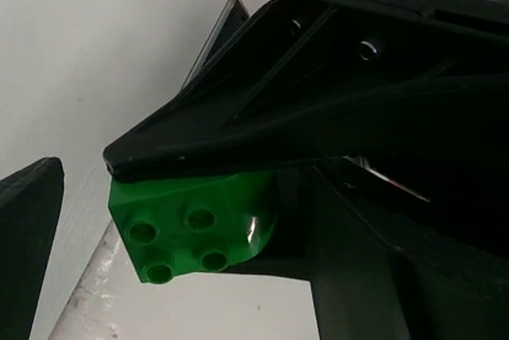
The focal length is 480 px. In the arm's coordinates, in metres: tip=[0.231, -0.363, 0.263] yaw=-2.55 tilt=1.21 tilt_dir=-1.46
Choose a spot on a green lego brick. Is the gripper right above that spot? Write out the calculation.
Green lego brick: at (181, 227)
Going straight down, the gripper lands at: (176, 169)
Gap right in the picture ≈ -0.011 m
Gap up in the picture ≈ -0.016 m
Picture right, in the arm's axes = (cos(yaw), sin(yaw)) = (cos(-2.55), sin(-2.55)) = (-0.830, -0.558)
Picture up, in the arm's axes = (-sin(yaw), cos(yaw)) = (0.558, -0.830)
Move = gap right × picture right + gap up × picture up = -0.011 × (-0.830, -0.558) + (-0.016) × (0.558, -0.830) = (0.000, 0.019) m
New position = tip + move = (0.231, -0.363) + (0.000, 0.019) = (0.231, -0.344) m
Distance to move = √(0.000² + 0.019²) = 0.019 m
Lined up (within 0.02 m)? 0.019 < 0.02, so yes
